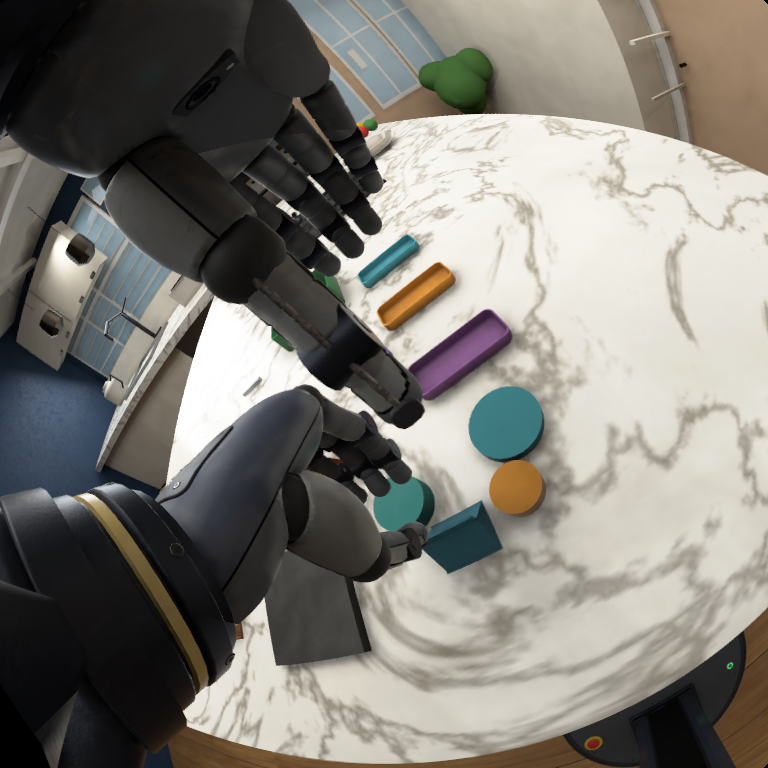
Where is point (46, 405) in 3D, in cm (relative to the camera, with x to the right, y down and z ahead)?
(-405.9, 25.9, 239.2)

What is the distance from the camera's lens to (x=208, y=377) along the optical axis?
0.89m

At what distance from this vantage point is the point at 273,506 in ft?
0.27

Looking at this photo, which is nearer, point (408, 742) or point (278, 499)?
point (278, 499)

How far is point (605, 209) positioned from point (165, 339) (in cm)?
288.8

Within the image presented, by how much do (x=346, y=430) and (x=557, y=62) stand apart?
2.62m

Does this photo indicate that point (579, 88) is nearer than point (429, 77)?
Yes

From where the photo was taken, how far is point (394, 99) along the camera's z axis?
7.551 feet

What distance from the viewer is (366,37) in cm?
177.8

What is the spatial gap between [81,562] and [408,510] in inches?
10.54

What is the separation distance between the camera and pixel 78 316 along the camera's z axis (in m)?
2.52

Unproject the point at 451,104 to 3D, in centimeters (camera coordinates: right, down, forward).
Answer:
(56.9, -235.6, 198.9)

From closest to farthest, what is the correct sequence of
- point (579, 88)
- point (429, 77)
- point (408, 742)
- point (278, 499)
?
point (278, 499)
point (408, 742)
point (579, 88)
point (429, 77)

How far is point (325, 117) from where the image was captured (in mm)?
98

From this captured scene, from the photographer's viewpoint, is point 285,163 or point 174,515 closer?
point 174,515

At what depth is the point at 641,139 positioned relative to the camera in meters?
0.32

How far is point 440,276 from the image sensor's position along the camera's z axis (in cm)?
44.6

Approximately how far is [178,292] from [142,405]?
3.701 feet

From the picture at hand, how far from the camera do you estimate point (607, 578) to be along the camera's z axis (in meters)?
0.17

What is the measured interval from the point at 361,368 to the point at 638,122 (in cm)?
238.3

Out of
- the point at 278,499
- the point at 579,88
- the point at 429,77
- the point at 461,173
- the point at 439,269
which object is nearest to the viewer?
the point at 278,499

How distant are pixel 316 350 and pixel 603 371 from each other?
27.0 centimetres

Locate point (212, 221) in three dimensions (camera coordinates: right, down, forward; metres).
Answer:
(-0.038, -0.036, 0.058)
